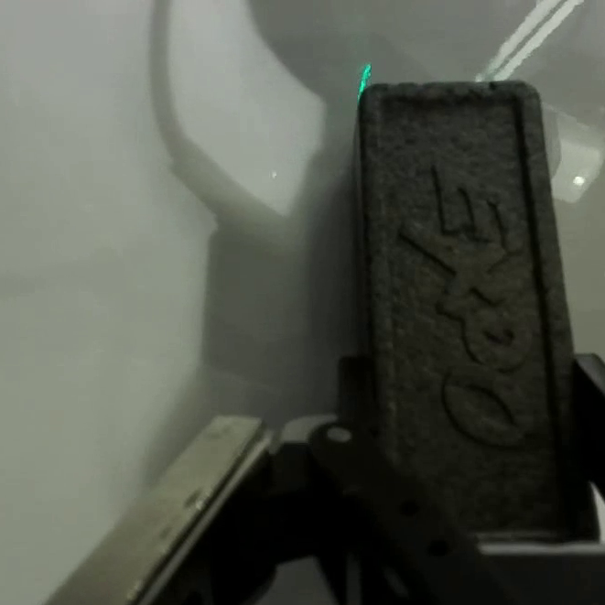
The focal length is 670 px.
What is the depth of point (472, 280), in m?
0.160
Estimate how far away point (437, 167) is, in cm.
16.9
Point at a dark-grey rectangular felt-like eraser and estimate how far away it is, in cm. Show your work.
Position in the image: (467, 274)
Edge pixels: (366, 326), (565, 300)
Span in pixels = sqrt((565 - 366)^2 + (326 - 300)^2) = 201 px
Physical span: about 4.8 cm
Depth = focal length * physical span / span in pixels = 670 * 4.8 / 201 = 16.0 cm
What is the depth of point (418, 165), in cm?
16.9
